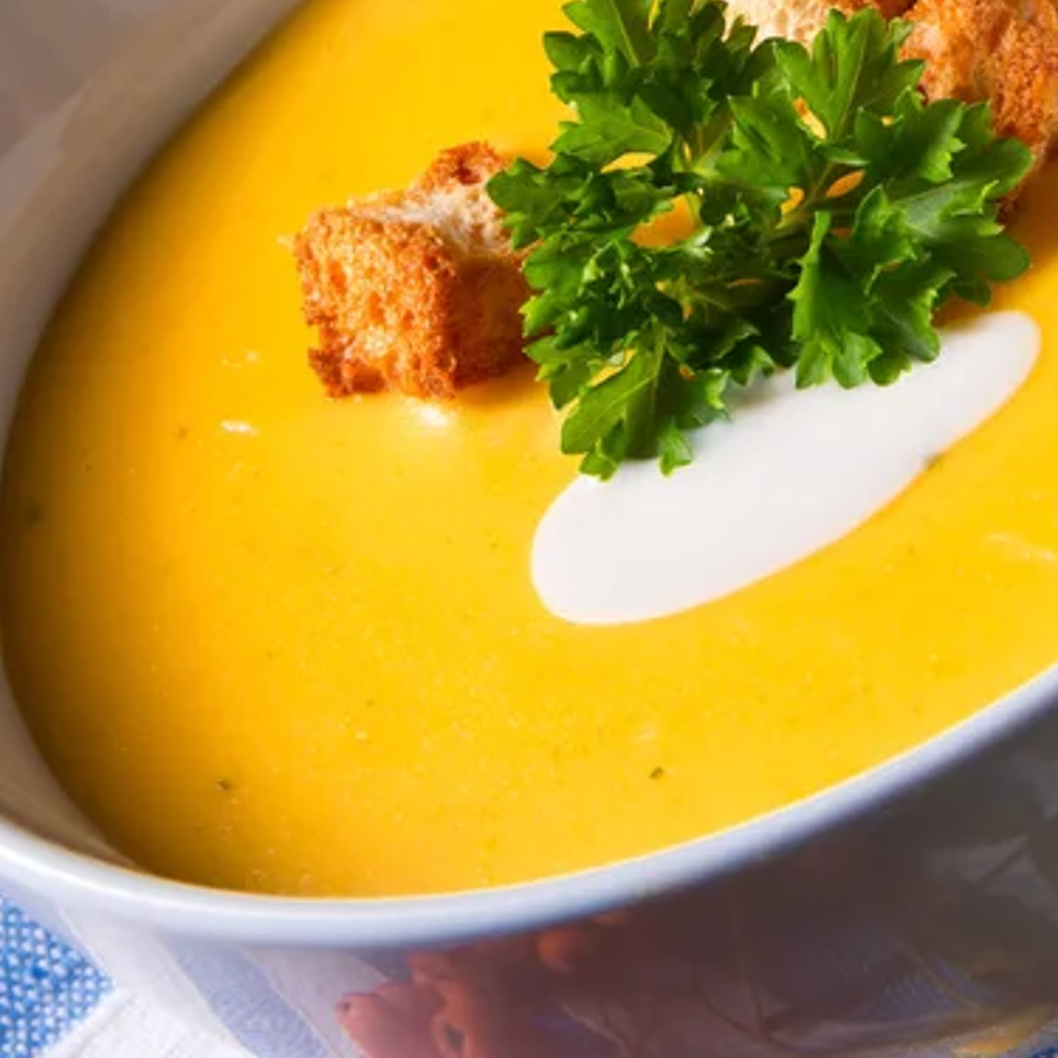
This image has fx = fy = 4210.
What's the range from the camera to the toasted bread crouton @ 1039,32 (cm)? 35.4 centimetres
Work out how far the toasted bread crouton @ 1039,32 is from the parsley garnish @ 740,215. Answer in cm. 3.0 centimetres
Estimate depth: the parsley garnish. Answer in cm. 35.2 centimetres
